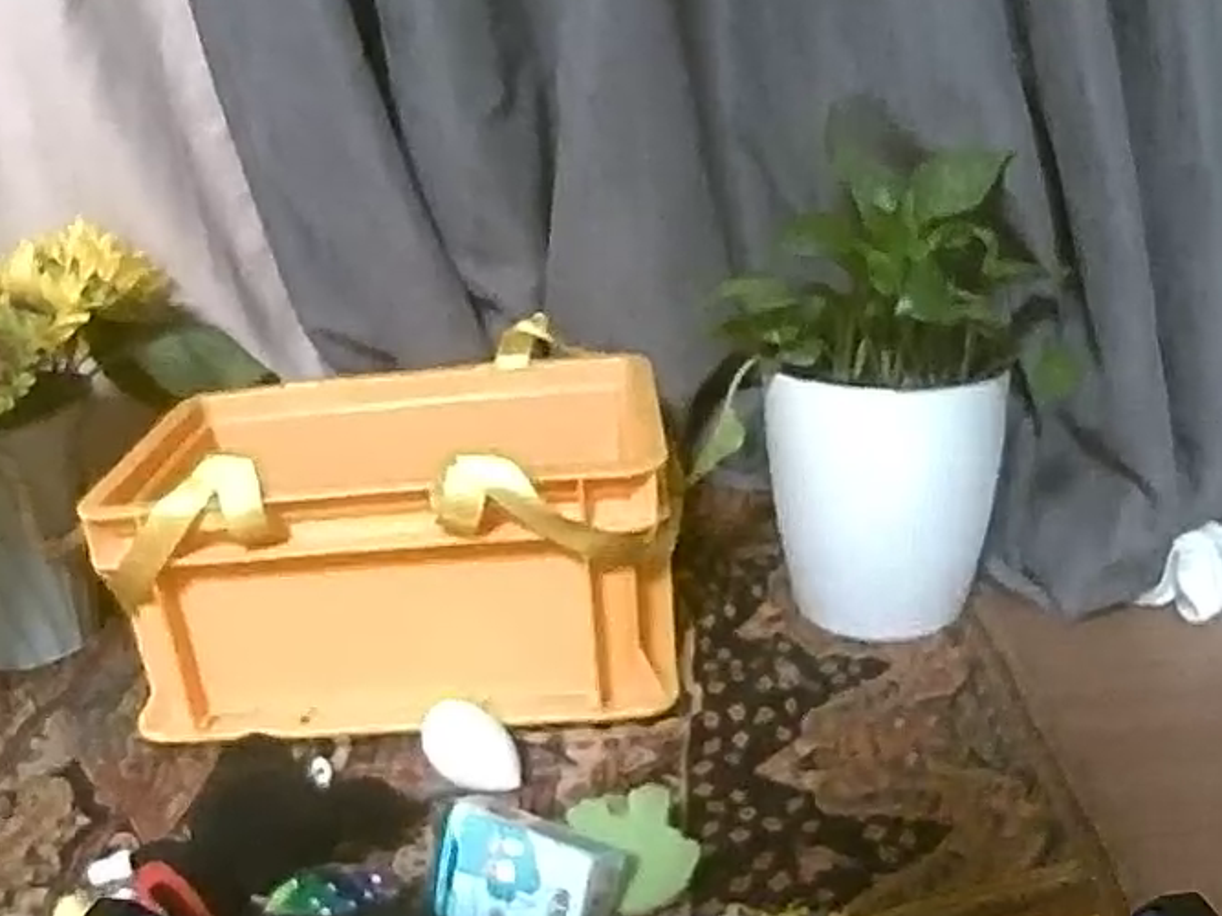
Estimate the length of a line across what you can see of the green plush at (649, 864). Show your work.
Real size ≈ 5.0 cm
Opposite edges: (613, 796), (670, 902)
Size in pixels = √((670 - 613)² + (902 - 796)²) = 120 px
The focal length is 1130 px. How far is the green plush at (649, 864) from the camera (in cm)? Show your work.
Depth = focal length · real size / size in pixels = 1130 · 5.0 / 120 = 47.1 cm
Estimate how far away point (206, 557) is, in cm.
51.6
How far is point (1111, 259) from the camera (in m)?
0.55
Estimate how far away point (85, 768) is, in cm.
55.3
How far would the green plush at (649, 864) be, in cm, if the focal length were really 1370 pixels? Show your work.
Depth = focal length · real size / size in pixels = 1370 · 5.0 / 120 = 57.1 cm
